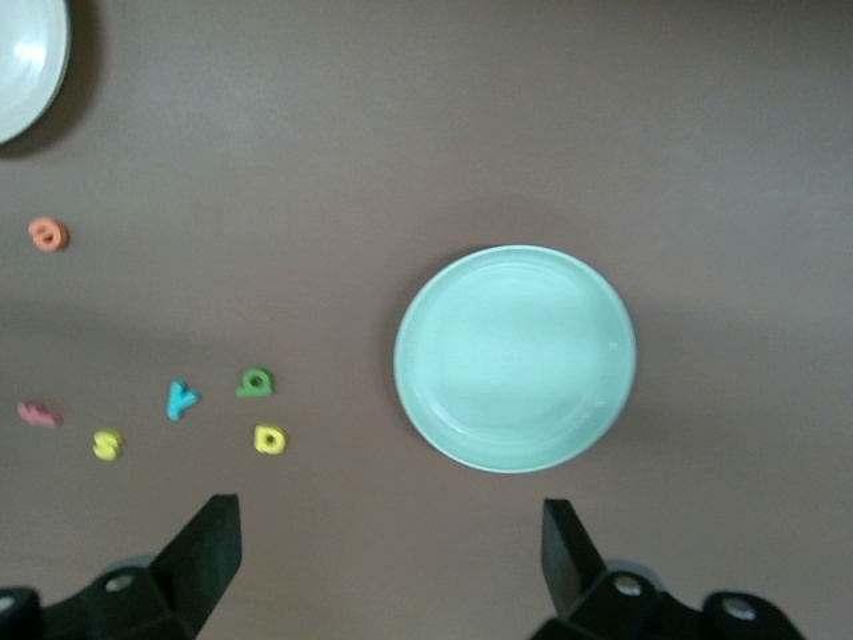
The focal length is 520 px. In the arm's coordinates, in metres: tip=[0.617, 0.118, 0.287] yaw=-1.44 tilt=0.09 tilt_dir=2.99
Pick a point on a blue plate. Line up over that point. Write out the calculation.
Blue plate: at (516, 352)
Where the gripper would land: (421, 327)
Offset right in the picture: about 0.081 m
Offset up in the picture: about -0.025 m
Picture right, in the arm's axes = (cos(yaw), sin(yaw)) = (cos(-1.44), sin(-1.44)) = (0.130, -0.991)
Picture up, in the arm's axes = (-sin(yaw), cos(yaw)) = (0.991, 0.130)
Move = offset right * picture right + offset up * picture up = 0.081 * (0.130, -0.991) + (-0.025) * (0.991, 0.130) = (-0.014, -0.084) m
Goal = tip + move = (0.617, 0.118) + (-0.014, -0.084) = (0.603, 0.034) m
Distance to move = sqrt((-0.014)^2 + (-0.084)^2) = 0.085 m
Lined up to begin with (within 0.02 m)? 0.085 >= 0.02, so no
